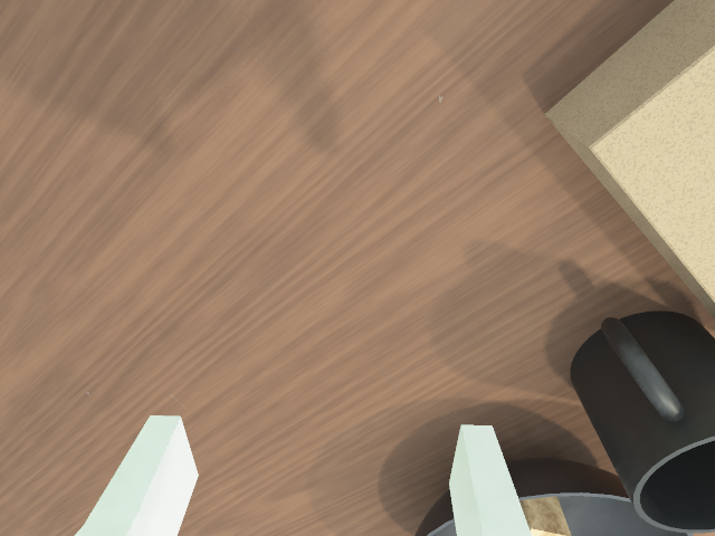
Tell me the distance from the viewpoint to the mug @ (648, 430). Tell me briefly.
Estimated at 0.211 m.
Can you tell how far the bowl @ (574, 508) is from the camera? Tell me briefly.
About 0.353 m.
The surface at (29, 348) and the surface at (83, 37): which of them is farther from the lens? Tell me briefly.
That's the surface at (29, 348).
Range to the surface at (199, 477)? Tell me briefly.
About 0.352 m from the camera.
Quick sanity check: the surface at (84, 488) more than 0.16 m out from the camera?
Yes
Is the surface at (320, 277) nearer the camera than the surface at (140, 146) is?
No
